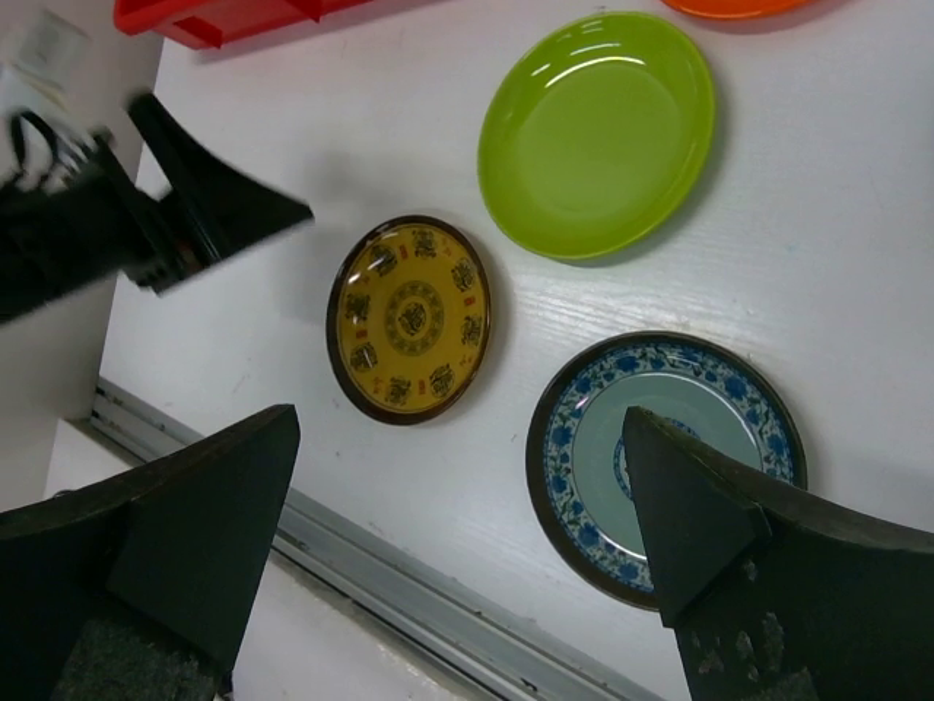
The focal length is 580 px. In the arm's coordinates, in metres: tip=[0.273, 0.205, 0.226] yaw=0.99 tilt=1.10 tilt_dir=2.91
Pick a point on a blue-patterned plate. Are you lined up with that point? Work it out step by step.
Blue-patterned plate: at (689, 380)
Spot straight below the gripper: (676, 418)
Offset right in the picture ≈ 0.010 m
Offset up in the picture ≈ 0.021 m
Picture right, in the arm's axes = (cos(yaw), sin(yaw)) = (cos(0.99), sin(0.99)) = (0.549, 0.836)
Picture up, in the arm's axes = (-sin(yaw), cos(yaw)) = (-0.836, 0.549)
Move = offset right × picture right + offset up × picture up = 0.010 × (0.549, 0.836) + 0.021 × (-0.836, 0.549) = (-0.012, 0.020) m
Goal = tip + move = (0.273, 0.205) + (-0.012, 0.020) = (0.261, 0.225) m
Length of the move = √((-0.012)² + 0.020²) = 0.023 m
Lined up (within 0.02 m)? 0.023 ≥ 0.02, so no
